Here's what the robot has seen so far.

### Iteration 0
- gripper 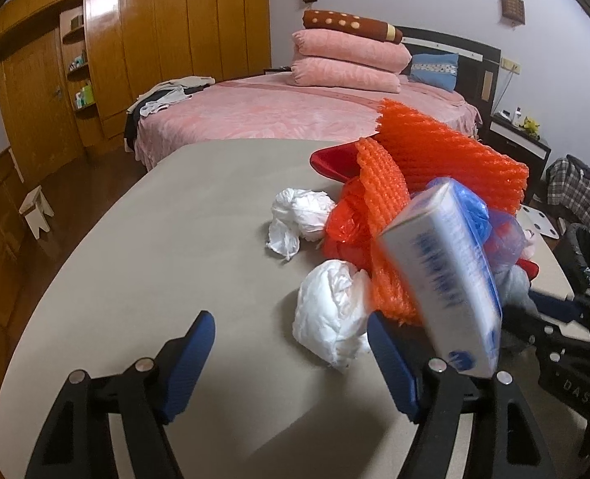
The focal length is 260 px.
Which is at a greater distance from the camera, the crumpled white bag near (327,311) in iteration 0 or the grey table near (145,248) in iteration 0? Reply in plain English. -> Between the crumpled white bag near (327,311) in iteration 0 and the grey table near (145,248) in iteration 0, the greater distance from the camera belongs to the grey table.
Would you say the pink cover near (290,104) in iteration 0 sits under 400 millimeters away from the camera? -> No.

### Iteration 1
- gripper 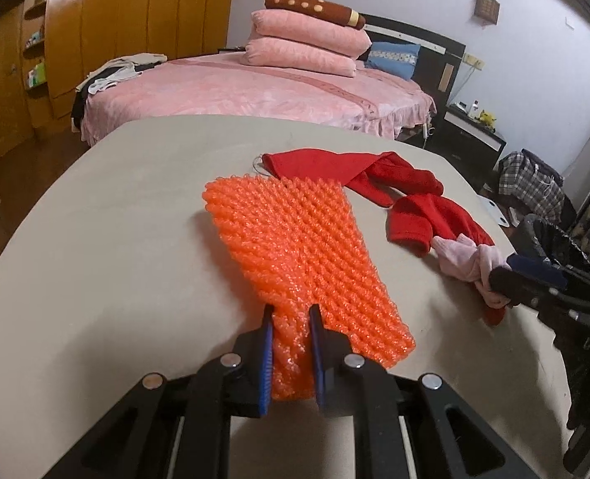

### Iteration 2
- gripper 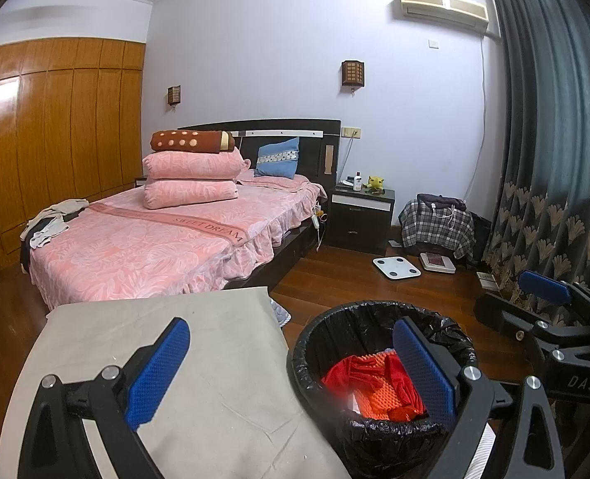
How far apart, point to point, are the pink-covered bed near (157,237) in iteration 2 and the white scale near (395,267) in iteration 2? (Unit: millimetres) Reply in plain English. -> The direct distance between the pink-covered bed near (157,237) in iteration 2 and the white scale near (395,267) in iteration 2 works out to 1546 millimeters.
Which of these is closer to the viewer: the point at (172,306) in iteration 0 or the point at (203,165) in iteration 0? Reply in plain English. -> Of the two, the point at (172,306) in iteration 0 and the point at (203,165) in iteration 0, the one nearest the camera is the point at (172,306) in iteration 0.
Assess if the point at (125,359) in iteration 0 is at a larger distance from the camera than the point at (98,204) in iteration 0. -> No.
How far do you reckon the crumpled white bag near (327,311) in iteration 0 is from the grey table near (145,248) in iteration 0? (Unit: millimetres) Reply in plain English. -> The real-world distance between the crumpled white bag near (327,311) in iteration 0 and the grey table near (145,248) in iteration 0 is approximately 181 millimeters.
